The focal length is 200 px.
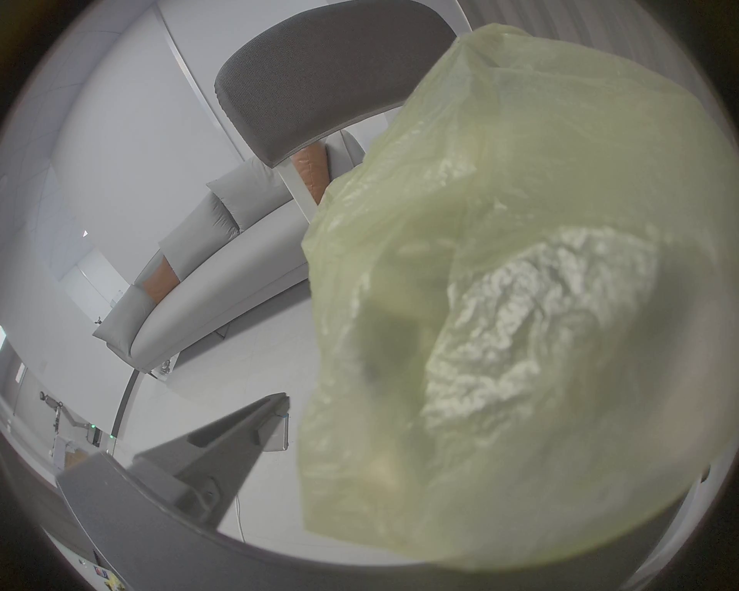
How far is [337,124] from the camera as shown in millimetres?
218

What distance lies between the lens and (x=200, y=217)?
3.029ft

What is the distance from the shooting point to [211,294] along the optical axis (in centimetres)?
76.3

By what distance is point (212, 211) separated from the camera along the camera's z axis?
3.056 ft

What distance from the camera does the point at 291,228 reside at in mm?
686

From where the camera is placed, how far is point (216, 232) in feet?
3.184

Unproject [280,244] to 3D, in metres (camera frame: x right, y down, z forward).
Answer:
(-0.348, -0.197, 0.711)

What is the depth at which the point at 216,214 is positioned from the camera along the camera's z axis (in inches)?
37.18

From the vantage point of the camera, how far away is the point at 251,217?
997 mm

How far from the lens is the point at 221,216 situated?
95.7 centimetres
